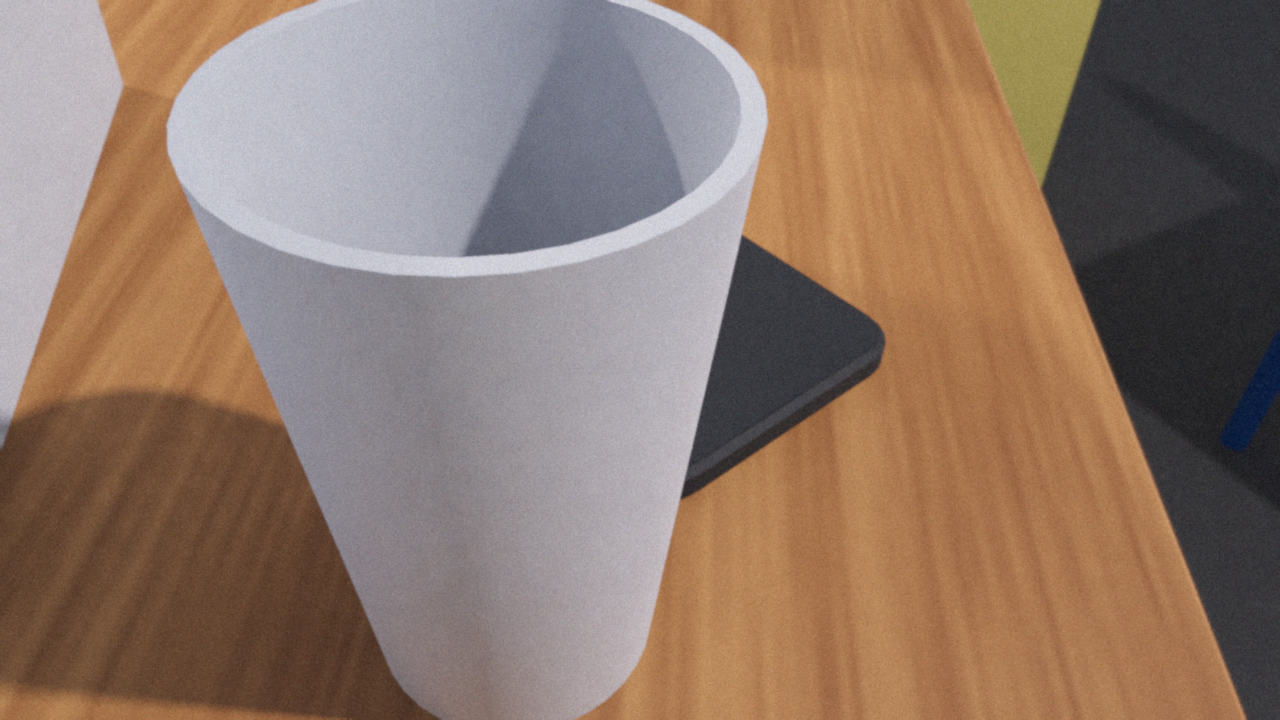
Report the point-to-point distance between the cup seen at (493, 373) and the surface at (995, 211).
22 centimeters
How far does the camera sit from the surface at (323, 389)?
12 centimeters
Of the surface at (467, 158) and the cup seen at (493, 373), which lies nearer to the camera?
the cup seen at (493, 373)
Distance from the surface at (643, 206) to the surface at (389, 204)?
4 centimeters
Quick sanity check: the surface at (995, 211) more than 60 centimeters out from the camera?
no
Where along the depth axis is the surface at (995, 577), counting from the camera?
21 centimeters
